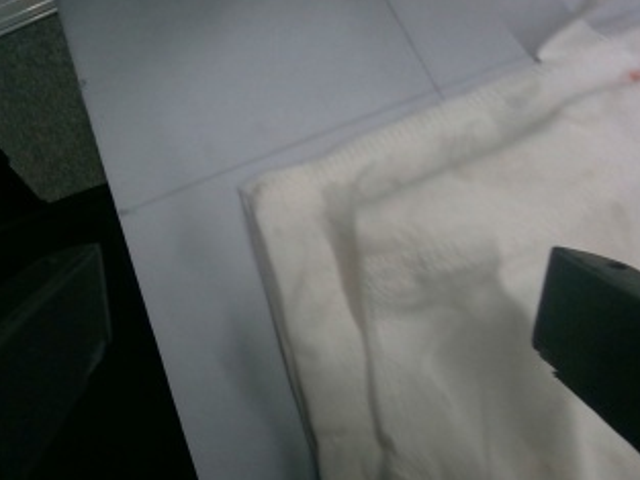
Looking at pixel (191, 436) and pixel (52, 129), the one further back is pixel (52, 129).
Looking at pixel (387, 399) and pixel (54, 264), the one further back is pixel (387, 399).
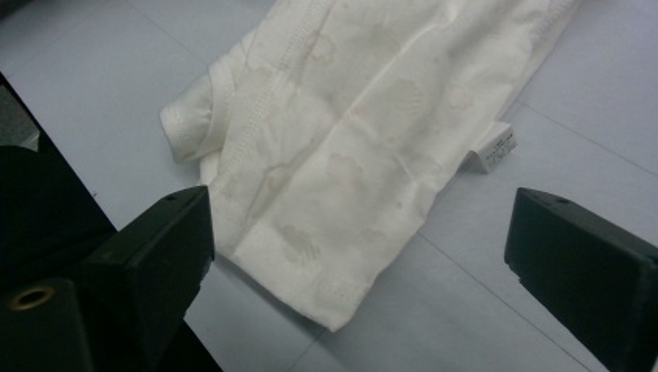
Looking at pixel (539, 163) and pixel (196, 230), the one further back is pixel (539, 163).
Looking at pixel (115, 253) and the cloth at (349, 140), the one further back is the cloth at (349, 140).
